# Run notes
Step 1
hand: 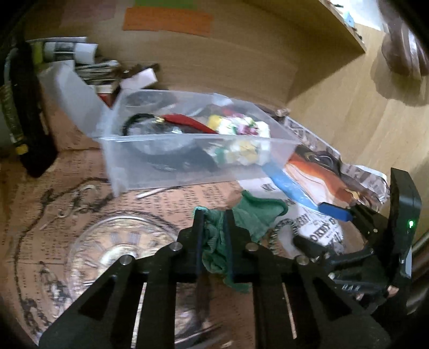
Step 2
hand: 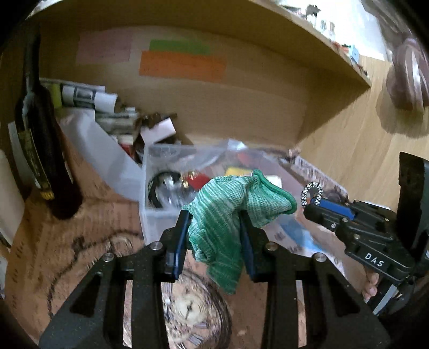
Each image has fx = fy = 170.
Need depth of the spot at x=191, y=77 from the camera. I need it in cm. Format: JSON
{"value_cm": 34.4}
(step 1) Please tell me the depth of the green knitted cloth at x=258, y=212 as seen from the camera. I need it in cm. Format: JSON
{"value_cm": 15.3}
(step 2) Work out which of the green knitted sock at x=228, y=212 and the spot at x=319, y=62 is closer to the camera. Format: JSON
{"value": "green knitted sock at x=228, y=212"}
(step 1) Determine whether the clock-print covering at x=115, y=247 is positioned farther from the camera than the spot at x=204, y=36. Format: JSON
{"value": false}
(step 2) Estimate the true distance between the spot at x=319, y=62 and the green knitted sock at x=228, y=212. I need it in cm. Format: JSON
{"value_cm": 43.0}
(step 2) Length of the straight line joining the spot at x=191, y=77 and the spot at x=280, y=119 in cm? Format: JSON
{"value_cm": 30.0}
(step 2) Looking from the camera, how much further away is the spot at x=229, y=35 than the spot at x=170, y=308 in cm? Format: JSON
{"value_cm": 16.4}
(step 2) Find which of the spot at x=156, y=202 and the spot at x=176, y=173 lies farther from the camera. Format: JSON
{"value": "spot at x=176, y=173"}
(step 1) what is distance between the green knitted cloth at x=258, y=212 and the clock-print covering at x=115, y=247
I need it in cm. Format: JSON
{"value_cm": 14.0}
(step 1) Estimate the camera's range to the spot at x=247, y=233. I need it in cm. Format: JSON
{"value_cm": 9.1}
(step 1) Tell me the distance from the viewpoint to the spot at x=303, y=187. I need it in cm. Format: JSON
{"value_cm": 25.6}
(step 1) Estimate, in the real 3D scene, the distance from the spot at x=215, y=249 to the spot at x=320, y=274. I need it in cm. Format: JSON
{"value_cm": 7.8}
